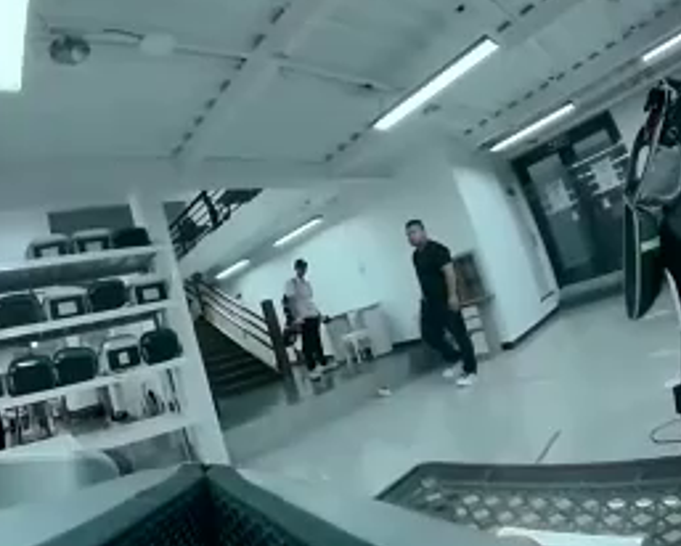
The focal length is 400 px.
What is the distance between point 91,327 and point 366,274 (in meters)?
4.159

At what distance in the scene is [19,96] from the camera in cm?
191.8

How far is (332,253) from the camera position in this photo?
20.176 ft

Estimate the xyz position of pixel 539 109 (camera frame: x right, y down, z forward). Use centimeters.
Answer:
(282.8, -217.1, 540.1)

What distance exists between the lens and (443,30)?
3.211 metres

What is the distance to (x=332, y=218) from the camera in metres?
6.063

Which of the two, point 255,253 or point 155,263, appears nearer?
point 155,263

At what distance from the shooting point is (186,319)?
10.092 feet

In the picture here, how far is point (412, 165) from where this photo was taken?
5.635m

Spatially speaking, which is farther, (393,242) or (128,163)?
(393,242)

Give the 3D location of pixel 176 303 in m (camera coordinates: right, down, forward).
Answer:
(-1.290, 0.252, 2.981)

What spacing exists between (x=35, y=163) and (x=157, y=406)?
3522 millimetres

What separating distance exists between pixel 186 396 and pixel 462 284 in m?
3.818

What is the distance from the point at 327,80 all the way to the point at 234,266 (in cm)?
340.8

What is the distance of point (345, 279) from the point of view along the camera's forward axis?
6095mm

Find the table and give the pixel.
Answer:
[597,526]

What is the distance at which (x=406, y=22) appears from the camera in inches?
116.41

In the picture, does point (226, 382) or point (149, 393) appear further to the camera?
point (226, 382)
